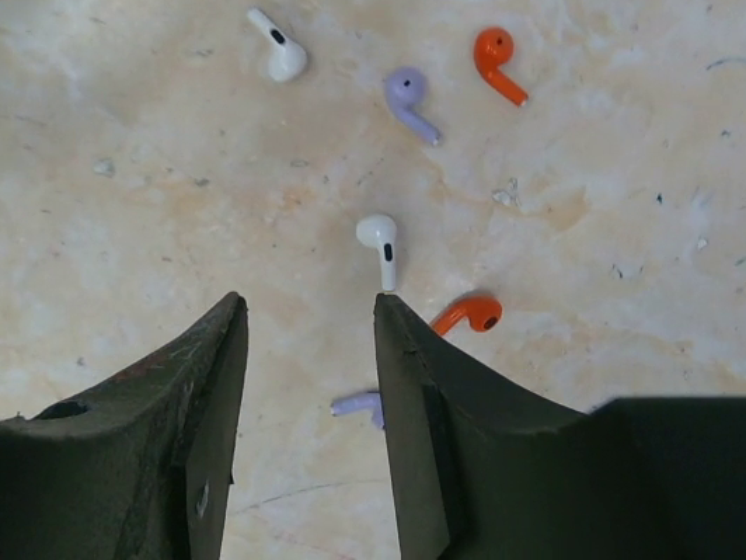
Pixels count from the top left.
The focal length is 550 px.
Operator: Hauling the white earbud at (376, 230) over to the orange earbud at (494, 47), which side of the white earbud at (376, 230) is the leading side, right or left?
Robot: right
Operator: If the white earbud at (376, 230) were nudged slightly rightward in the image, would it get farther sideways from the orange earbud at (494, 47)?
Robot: no
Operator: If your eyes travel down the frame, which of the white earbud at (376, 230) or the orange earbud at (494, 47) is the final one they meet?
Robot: the white earbud
